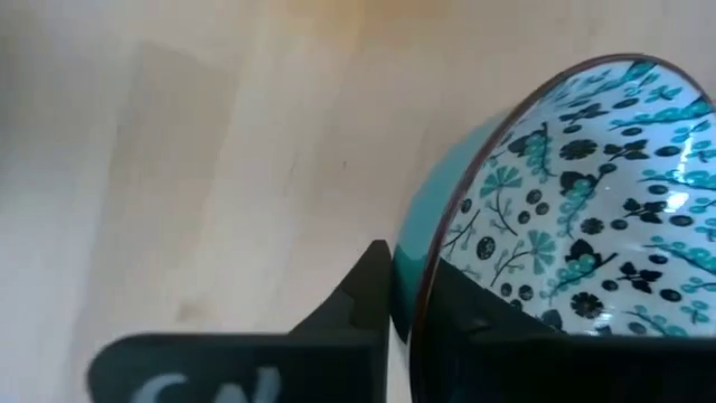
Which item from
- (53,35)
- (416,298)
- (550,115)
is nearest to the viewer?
(416,298)

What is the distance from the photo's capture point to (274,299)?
7.54 inches

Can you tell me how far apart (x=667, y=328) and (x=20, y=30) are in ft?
0.997

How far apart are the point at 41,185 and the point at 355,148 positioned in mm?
152

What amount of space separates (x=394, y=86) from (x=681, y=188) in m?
0.128

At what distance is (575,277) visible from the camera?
0.156m

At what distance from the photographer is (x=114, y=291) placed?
181mm

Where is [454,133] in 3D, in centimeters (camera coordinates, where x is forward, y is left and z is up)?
(19.3, -5.4, 3.7)

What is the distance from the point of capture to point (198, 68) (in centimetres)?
17.4

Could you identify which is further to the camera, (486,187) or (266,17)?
(266,17)

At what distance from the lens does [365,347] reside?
3.4cm

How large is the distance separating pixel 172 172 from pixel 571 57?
218mm

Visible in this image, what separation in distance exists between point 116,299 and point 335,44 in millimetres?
169

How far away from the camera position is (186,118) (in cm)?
17.6

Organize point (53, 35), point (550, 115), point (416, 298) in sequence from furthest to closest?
point (53, 35) → point (550, 115) → point (416, 298)

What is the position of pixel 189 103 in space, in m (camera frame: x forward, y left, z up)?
(0.175, 0.080, 0.048)

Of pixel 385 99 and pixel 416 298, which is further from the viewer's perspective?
pixel 385 99

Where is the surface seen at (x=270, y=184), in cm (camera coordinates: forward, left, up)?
(18.5, 4.3, 0.9)

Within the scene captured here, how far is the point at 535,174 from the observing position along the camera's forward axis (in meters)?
0.144

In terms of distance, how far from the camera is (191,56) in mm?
173

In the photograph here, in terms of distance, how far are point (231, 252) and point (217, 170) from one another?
0.042 m

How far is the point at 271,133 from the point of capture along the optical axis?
7.16 inches

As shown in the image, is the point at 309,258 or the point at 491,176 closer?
the point at 491,176
